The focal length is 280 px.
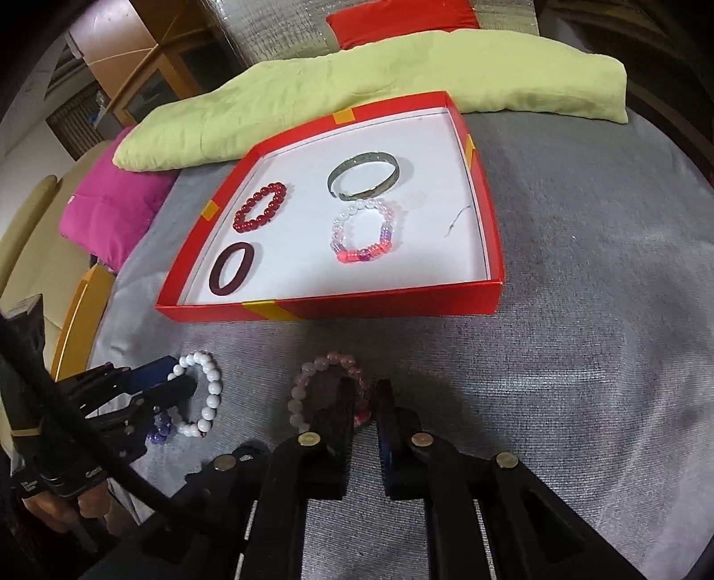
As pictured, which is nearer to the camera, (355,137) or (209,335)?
(209,335)

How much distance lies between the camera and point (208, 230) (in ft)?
0.835

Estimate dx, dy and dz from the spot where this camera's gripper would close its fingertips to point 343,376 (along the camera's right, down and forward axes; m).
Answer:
(-0.011, -0.004, 0.013)

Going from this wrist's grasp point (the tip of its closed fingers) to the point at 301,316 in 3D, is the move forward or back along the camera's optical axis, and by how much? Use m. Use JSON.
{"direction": "forward", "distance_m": 0.031}

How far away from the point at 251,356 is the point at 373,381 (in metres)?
0.085

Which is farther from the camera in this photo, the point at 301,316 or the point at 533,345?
the point at 301,316

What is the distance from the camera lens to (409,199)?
18.5 centimetres

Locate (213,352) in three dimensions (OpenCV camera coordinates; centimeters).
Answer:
(-11.2, 2.9, 18.4)

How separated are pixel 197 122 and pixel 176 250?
0.222m

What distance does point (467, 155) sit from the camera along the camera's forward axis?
173 mm

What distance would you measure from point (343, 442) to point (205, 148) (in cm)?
44.8

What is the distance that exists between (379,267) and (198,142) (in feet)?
1.264

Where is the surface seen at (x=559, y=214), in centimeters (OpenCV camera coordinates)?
(13.7, -6.9, 14.4)

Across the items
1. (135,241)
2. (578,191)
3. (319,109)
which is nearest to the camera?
(578,191)

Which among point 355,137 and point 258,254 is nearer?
point 258,254

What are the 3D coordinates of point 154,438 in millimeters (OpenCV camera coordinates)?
(-168, 100, 158)

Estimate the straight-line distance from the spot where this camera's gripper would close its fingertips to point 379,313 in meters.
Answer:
0.041

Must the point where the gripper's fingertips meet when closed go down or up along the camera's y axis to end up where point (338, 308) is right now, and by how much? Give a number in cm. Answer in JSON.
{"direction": "up", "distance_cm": 4.0}

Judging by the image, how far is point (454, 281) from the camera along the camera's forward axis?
0.144 m

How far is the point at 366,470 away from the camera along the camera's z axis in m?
0.115

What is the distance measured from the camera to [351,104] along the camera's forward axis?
0.901ft

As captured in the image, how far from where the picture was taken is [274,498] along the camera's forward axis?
5.4 centimetres

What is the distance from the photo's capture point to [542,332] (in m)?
0.117

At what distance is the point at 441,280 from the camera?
0.147 m

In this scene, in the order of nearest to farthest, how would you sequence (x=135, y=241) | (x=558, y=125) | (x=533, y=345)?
(x=533, y=345) < (x=558, y=125) < (x=135, y=241)

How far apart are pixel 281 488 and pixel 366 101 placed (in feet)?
1.244

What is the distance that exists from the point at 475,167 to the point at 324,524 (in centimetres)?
22.8
